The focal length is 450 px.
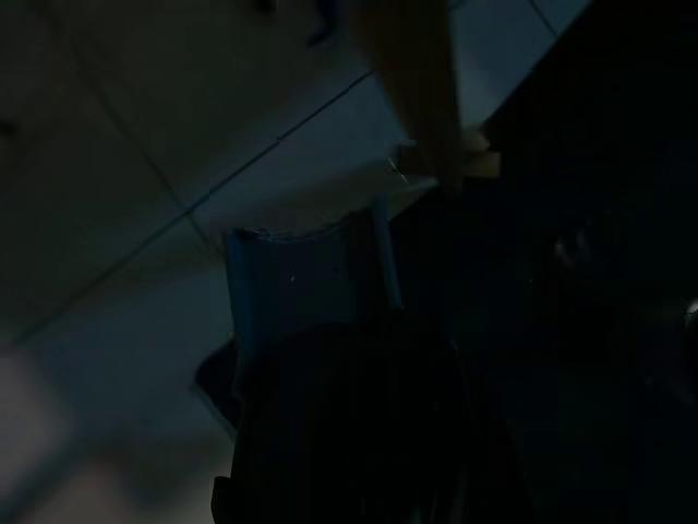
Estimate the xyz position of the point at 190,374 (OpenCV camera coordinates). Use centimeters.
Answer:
(-25.9, 18.6, 68.0)

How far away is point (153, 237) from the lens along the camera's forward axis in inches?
27.33

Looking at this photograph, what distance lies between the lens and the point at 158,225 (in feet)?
2.27

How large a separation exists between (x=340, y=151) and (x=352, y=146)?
19mm

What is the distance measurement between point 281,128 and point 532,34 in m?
0.40

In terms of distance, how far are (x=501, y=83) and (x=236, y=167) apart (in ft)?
1.37

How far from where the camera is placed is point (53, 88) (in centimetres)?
74.1

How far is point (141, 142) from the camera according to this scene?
0.71 m

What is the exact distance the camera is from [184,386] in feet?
2.24

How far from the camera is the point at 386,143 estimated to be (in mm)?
656

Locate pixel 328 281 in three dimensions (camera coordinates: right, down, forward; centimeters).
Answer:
(-0.7, 0.7, 12.1)

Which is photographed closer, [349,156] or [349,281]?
[349,281]

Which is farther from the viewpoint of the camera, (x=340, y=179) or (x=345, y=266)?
(x=340, y=179)

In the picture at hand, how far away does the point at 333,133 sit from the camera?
0.67m

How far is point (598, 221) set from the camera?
0.63m

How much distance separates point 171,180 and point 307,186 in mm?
220

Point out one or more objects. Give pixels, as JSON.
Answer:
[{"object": "wooden leg", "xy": [420, 98]}]
